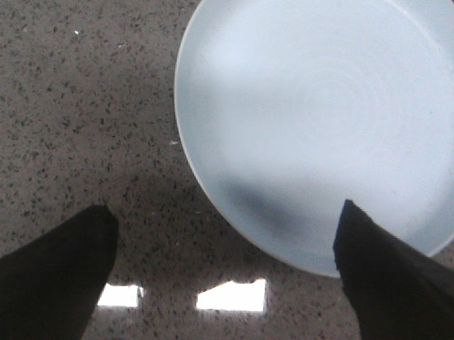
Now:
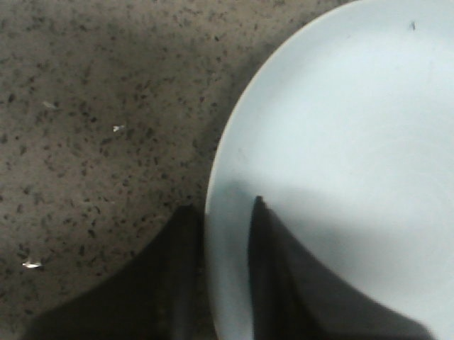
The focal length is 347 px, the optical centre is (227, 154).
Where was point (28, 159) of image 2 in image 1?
[66, 64]
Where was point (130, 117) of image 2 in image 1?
[128, 37]
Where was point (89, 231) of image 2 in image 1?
[106, 108]
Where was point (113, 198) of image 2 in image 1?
[120, 88]
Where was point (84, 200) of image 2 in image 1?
[102, 89]
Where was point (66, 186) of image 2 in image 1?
[90, 81]
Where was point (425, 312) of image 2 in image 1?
[342, 163]
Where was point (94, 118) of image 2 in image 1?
[105, 39]
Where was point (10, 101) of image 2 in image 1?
[54, 30]
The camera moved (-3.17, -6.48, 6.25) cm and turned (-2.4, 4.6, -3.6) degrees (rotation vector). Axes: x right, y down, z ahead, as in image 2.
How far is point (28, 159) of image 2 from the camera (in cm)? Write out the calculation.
In image 1: (66, 64)
Lens distortion: small
Without the rotation = (66, 64) rotated by (2.4, -4.6, 3.6) degrees = (35, 33)
Parallax in y = 33 - 159 = -126 px
Pixels from centre = 33 - 154 = -121 px
Depth = (focal length × move down - pixels from centre × move ahead) / parallax = (347 × (-6.48) - (-121) × 6.25) / (-126) = (-2248.56 - (-756.25)) / (-126) = -1492.31 / (-126) = 11.8 cm
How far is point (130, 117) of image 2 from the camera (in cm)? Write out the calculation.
In image 1: (128, 37)
Lens distortion: small
Without the rotation = (128, 37) rotated by (2.4, -4.6, 3.6) degrees = (104, 10)
Parallax in y = 10 - 117 = -107 px
Pixels from centre = 10 - 154 = -144 px
Depth = (focal length × move down - pixels from centre × move ahead) / parallax = (347 × (-6.48) - (-144) × 6.25) / (-107) = (-2248.56 - (-900)) / (-107) = -1348.56 / (-107) = 12.6 cm
